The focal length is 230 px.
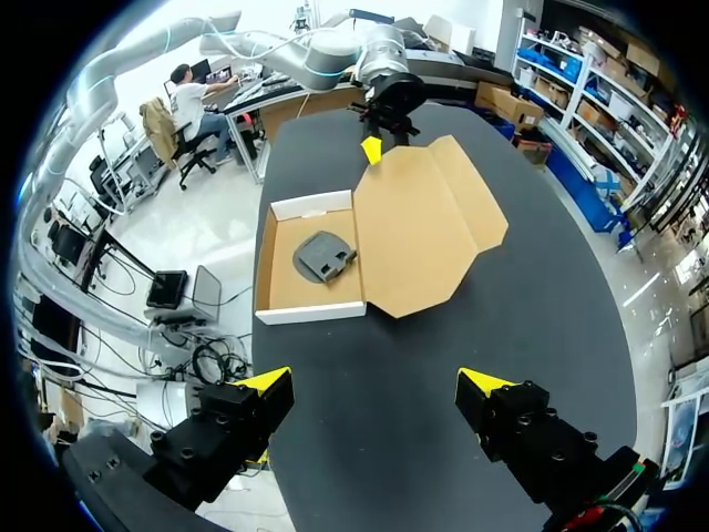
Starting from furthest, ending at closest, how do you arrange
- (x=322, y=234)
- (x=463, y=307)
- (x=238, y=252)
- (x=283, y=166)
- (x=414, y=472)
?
(x=238, y=252)
(x=283, y=166)
(x=322, y=234)
(x=463, y=307)
(x=414, y=472)

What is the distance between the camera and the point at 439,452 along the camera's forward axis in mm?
228

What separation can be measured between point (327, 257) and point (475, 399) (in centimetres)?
28.4

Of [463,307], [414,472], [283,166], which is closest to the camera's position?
[414,472]

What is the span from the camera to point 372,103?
0.952 feet

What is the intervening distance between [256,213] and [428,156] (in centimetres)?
144.5

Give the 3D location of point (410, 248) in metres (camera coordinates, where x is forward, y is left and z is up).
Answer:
(0.268, -0.046, 0.040)

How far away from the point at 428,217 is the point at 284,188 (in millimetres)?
324

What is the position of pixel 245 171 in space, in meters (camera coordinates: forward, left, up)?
(1.679, 1.116, 0.995)

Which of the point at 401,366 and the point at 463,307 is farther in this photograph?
the point at 463,307

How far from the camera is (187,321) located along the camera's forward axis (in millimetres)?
893

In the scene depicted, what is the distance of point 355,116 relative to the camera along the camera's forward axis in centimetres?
58.2

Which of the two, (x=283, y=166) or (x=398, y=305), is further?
(x=283, y=166)

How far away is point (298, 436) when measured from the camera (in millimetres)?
242

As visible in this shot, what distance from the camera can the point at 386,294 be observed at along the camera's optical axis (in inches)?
10.46

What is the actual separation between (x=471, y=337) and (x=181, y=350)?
117.6 centimetres

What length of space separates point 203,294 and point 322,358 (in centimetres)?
94.0

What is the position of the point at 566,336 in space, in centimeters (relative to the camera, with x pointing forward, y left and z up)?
(28.3, -33.0, -8.9)

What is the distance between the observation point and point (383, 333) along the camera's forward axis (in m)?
0.302

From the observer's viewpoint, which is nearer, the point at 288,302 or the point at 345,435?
the point at 345,435

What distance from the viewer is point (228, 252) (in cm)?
126.6

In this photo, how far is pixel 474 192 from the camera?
236mm

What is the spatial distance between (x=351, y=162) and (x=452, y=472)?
0.589 metres
